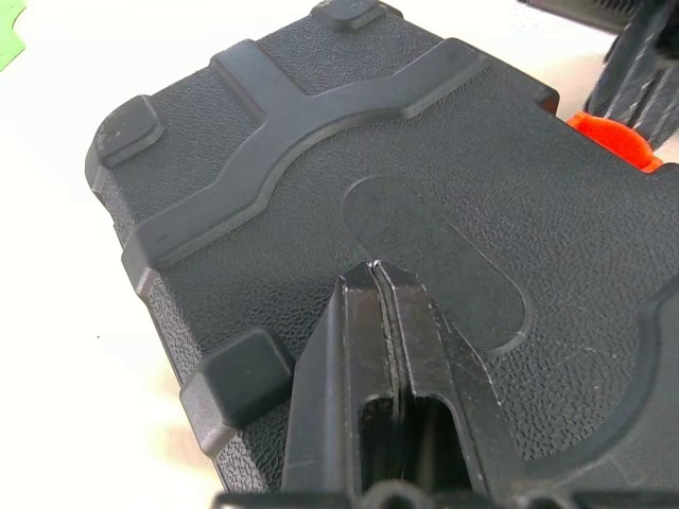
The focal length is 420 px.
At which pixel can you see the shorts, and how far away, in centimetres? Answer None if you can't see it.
None
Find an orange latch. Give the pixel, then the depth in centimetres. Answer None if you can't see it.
(613, 140), 12.2 cm
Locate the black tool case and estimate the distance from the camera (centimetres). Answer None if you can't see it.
(318, 160), 12.9 cm
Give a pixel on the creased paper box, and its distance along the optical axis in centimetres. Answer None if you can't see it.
None
